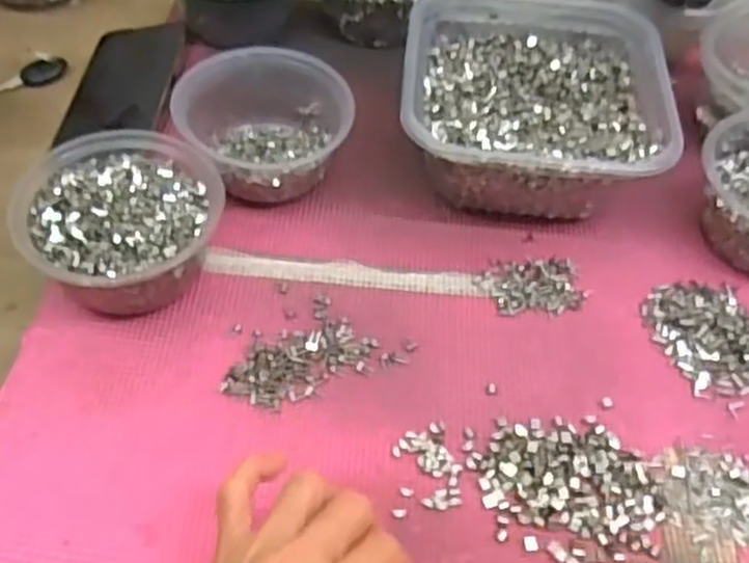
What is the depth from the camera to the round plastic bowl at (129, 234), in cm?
46.5
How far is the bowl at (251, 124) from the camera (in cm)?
51.7
